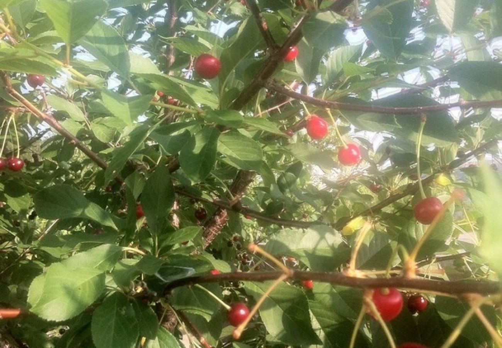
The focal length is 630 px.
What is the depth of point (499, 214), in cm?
24.4
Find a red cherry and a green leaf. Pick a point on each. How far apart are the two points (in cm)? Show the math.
Red cherry: at (388, 302), depth: about 37.4 cm
Green leaf: at (70, 206), depth: about 63.0 cm
Difference in the image plane: about 26.4 cm
Depth difference = 63.0 - 37.4 = 25.6 cm
Distance = sqrt(difference in the image plane^2 + depth difference^2) = sqrt(26.4^2 + 25.6^2) = 36.8 cm
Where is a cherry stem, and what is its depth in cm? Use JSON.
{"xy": [428, 234], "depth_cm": 32.7}
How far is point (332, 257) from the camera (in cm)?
50.2
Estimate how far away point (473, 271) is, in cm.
65.6
